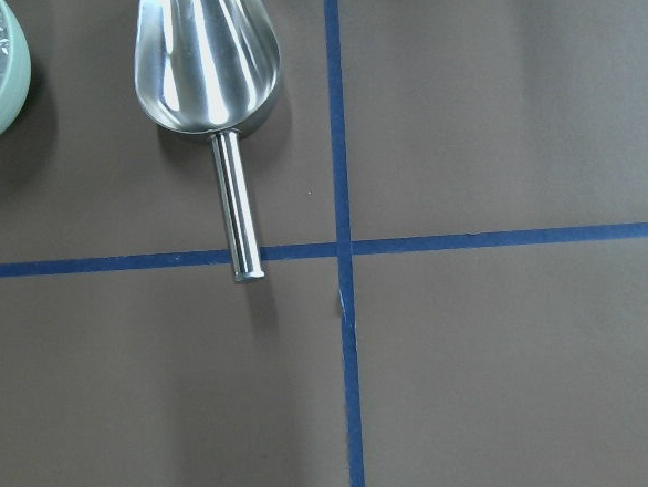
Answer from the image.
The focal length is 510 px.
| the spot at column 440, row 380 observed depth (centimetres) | 34.8 |
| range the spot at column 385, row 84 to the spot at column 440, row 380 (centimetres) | 20.9 |
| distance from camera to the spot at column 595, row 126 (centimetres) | 35.3 |
